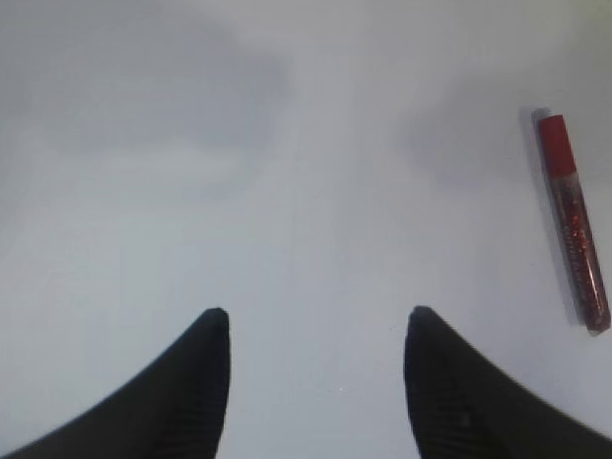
Operator: Work out how far the surface at (48, 177) is from the surface at (39, 273). (in inches)
Robot: 2.0 in.
Operator: What is the depth value of the surface at (479, 259) in inches?
Robot: 11.0 in.
Operator: Let me know the depth of the surface at (374, 119). (in inches)
Robot: 10.5 in.
Operator: Please tell me the depth of the surface at (48, 177) as seen from the camera. (in inches)
Robot: 10.2 in.
